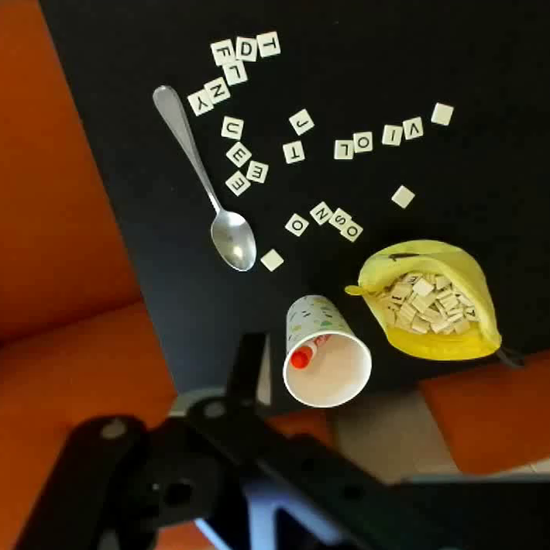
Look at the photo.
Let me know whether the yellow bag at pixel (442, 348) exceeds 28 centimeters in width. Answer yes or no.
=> no
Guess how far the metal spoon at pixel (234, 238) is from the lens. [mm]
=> The camera is separated from the metal spoon at pixel (234, 238) by 595 millimeters.
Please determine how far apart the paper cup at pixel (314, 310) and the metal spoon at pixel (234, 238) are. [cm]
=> As the crow flies, the paper cup at pixel (314, 310) to the metal spoon at pixel (234, 238) is 11.4 centimeters.
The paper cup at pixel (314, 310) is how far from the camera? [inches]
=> The camera sees the paper cup at pixel (314, 310) at a depth of 24.0 inches.
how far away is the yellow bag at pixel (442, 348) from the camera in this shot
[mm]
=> The yellow bag at pixel (442, 348) is at a depth of 664 millimeters.
